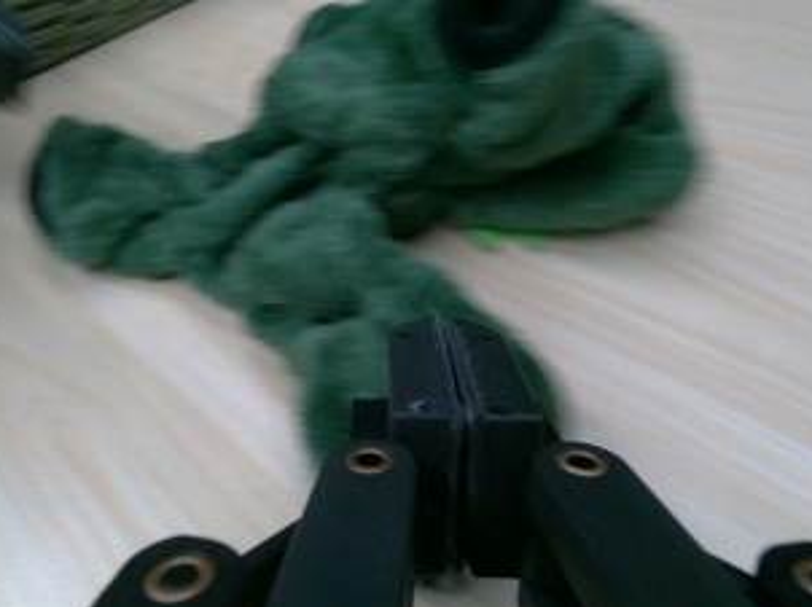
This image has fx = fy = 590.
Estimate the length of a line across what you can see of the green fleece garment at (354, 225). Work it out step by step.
Physical size: about 21.7 cm
Edges: (107, 271), (694, 162)
Size in pixels = sqrt((694 - 107)^2 + (271 - 162)^2) = 597 px
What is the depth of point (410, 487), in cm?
6.5
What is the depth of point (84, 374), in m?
0.20
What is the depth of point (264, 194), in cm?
20.1
